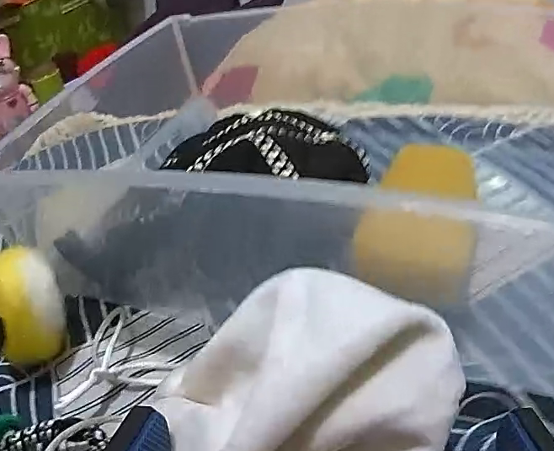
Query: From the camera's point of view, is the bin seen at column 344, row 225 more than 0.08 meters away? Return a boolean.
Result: true
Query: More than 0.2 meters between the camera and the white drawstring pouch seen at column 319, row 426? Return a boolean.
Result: false
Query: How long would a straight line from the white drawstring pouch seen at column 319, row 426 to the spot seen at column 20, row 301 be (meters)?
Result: 0.140
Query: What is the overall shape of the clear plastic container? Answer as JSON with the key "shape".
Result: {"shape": "rectangular"}
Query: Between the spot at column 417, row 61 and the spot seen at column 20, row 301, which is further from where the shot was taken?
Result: spot at column 417, row 61
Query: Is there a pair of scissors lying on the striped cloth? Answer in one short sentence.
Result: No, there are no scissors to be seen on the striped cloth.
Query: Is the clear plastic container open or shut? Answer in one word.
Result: Open
